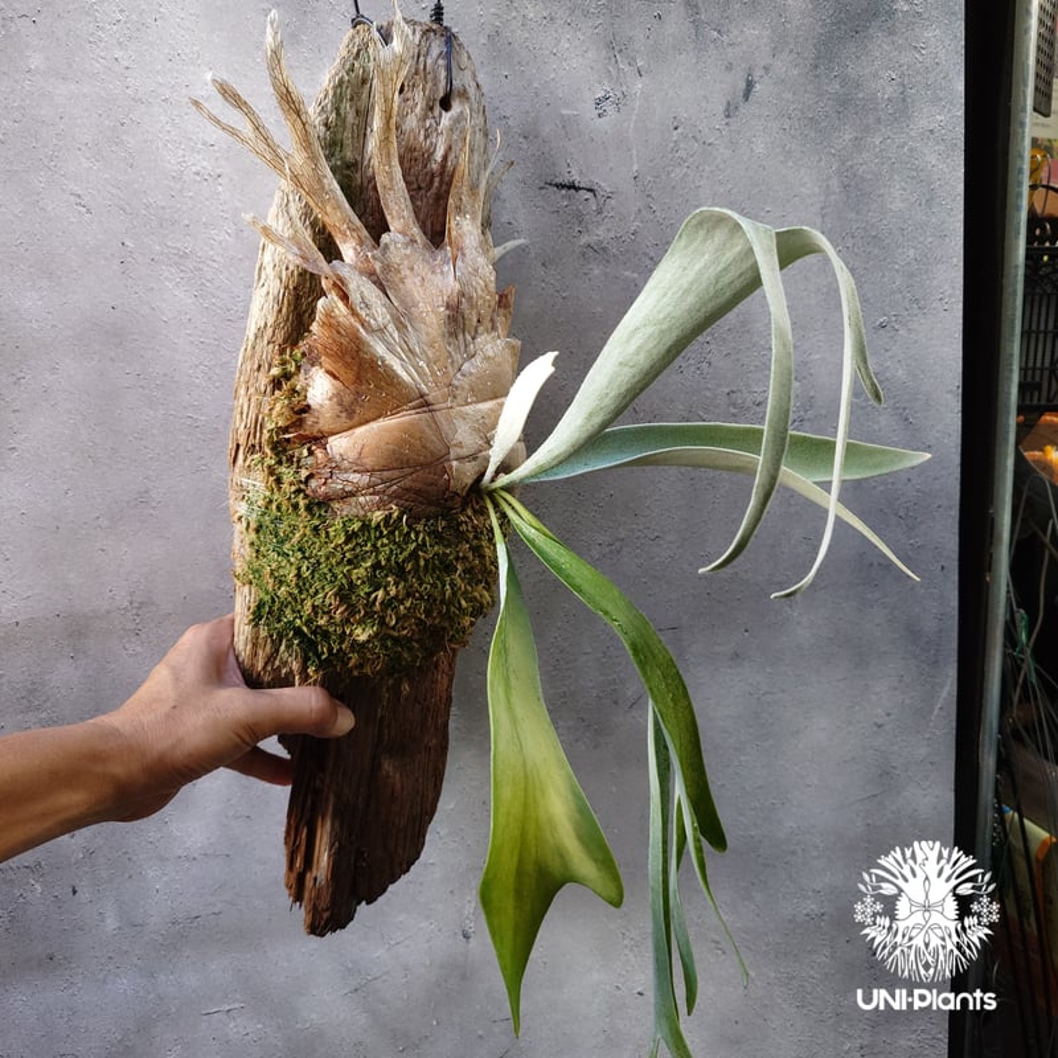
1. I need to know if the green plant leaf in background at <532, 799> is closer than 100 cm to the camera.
yes
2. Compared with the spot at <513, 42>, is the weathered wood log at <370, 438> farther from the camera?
no
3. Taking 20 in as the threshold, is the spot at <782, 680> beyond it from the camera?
yes
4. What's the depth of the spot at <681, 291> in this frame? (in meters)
The camera is 0.72 m from the spot at <681, 291>.
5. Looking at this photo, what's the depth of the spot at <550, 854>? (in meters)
It's about 0.75 m away.
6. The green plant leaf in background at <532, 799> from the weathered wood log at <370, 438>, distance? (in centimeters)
I get 24 cm.
